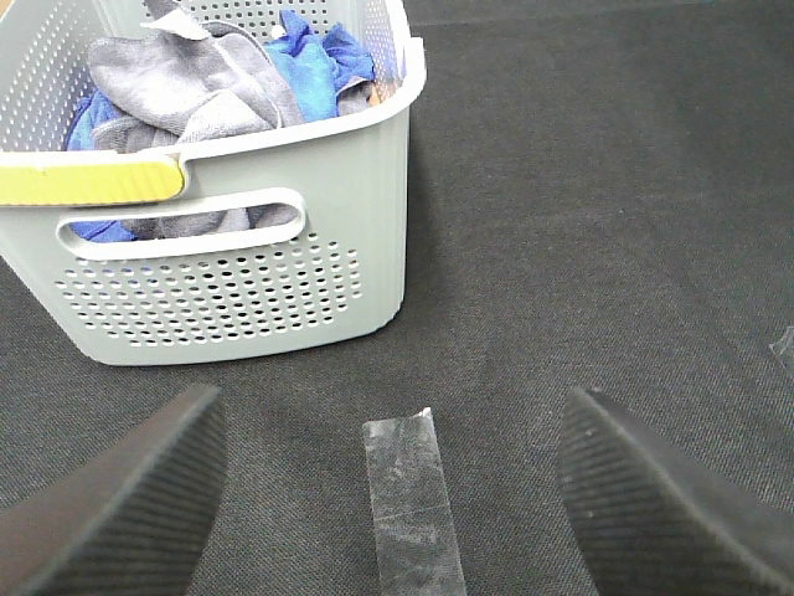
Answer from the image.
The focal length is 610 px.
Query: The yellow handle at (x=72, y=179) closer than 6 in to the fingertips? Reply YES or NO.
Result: NO
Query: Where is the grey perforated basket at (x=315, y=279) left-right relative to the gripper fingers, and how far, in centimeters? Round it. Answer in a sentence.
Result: The TCP must translate sideways to align with the grey perforated basket at (x=315, y=279), by 4 cm to the left.
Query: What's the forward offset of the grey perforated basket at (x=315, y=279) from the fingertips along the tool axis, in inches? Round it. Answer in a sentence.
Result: The approach depth from the fingertips to the grey perforated basket at (x=315, y=279) is about 9 in.
